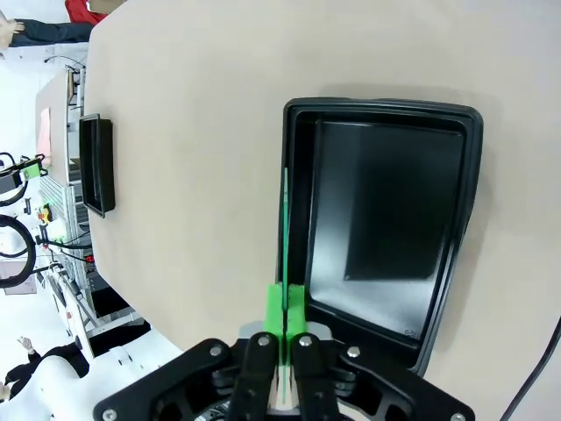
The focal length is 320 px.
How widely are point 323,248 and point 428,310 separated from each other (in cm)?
10.1

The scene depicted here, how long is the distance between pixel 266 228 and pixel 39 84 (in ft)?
10.54

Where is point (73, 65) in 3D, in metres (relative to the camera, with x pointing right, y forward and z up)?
(-2.086, 2.394, 1.540)

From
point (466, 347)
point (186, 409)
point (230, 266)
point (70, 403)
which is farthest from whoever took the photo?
point (70, 403)

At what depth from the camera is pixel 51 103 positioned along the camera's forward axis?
1.39 meters

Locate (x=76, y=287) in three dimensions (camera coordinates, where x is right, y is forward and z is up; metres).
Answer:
(-1.150, 1.481, -0.385)

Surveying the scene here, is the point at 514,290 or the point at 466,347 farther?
the point at 466,347

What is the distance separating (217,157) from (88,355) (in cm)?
202.9

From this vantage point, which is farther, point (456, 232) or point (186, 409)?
point (456, 232)

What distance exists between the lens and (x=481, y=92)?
0.535 ft

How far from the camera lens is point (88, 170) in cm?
56.5

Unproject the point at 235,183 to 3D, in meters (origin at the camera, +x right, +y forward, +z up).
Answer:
(-0.046, 0.317, 0.036)

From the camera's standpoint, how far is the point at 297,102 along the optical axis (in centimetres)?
21.5

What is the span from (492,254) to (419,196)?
0.07 meters

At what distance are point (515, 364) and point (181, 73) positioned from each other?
1.470ft

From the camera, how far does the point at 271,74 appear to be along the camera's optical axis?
263 millimetres

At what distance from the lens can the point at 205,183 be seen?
0.35 metres

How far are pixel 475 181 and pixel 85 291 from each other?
73.86 inches

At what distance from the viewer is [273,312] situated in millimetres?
125

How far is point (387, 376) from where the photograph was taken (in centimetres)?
8.5

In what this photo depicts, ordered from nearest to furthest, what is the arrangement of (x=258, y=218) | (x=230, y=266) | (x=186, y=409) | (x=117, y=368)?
(x=186, y=409), (x=258, y=218), (x=230, y=266), (x=117, y=368)

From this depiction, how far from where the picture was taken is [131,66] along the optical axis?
41.9 cm

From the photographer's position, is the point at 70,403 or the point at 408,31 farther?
the point at 70,403
